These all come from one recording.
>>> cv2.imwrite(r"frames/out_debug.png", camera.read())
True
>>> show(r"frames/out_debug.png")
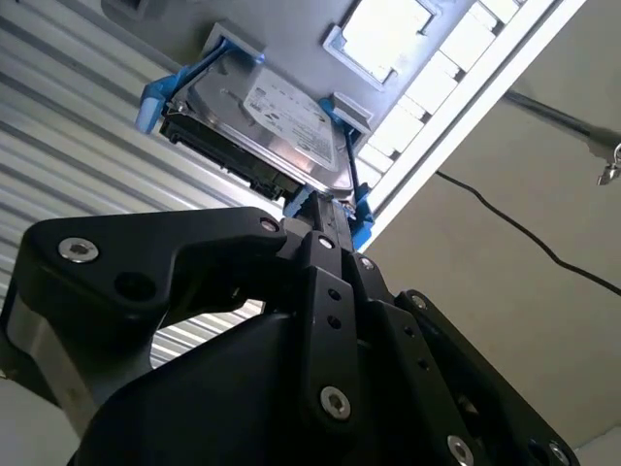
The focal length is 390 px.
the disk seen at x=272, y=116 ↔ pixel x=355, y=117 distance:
10.8 cm
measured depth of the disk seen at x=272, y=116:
20.3 cm
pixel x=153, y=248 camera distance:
8.2 cm
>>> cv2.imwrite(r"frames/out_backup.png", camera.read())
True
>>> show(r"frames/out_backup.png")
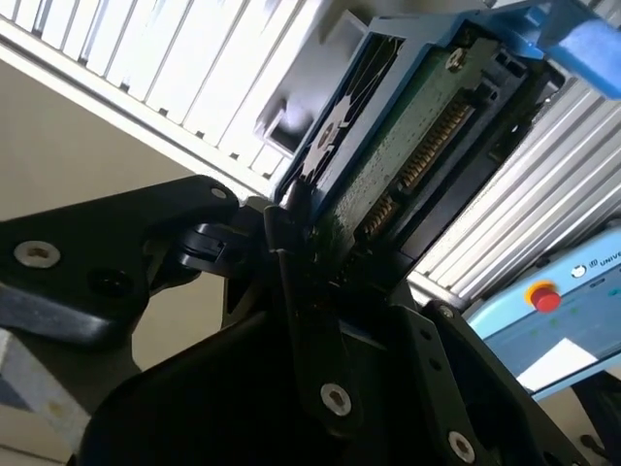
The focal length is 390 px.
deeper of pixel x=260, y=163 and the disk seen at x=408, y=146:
pixel x=260, y=163
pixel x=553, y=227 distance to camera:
45.2 cm
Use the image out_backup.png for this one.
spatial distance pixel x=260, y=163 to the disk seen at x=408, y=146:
32.3 cm
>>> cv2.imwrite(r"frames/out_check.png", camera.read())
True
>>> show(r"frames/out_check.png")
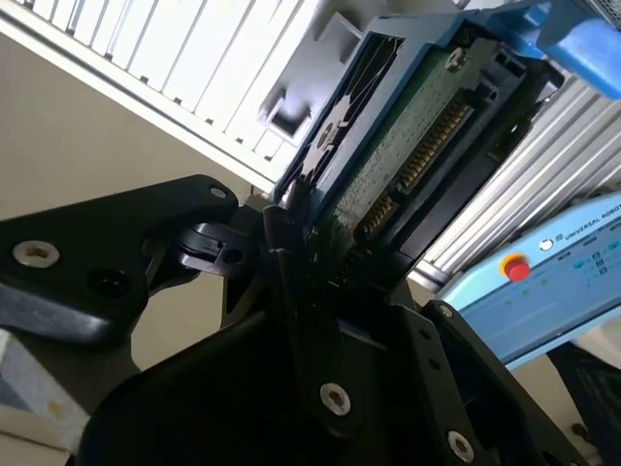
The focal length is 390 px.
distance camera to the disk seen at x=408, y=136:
10.2 cm
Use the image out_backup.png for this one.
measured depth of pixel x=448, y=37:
10.0 cm
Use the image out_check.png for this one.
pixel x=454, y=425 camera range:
7.3 cm
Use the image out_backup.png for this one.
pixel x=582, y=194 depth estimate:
43.0 cm
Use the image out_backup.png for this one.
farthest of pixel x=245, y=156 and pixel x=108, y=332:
pixel x=245, y=156
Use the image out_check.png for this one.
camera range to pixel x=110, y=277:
7.0 cm
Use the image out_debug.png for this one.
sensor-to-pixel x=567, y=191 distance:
126.2 cm
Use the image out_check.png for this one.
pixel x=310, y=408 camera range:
6.4 cm
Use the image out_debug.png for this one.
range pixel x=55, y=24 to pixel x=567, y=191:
143.2 cm
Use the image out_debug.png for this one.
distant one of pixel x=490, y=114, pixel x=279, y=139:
pixel x=490, y=114
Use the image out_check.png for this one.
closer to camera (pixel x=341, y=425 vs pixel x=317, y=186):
pixel x=341, y=425
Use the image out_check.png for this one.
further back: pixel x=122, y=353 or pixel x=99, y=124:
pixel x=99, y=124
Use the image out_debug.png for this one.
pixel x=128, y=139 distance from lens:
32.7 cm
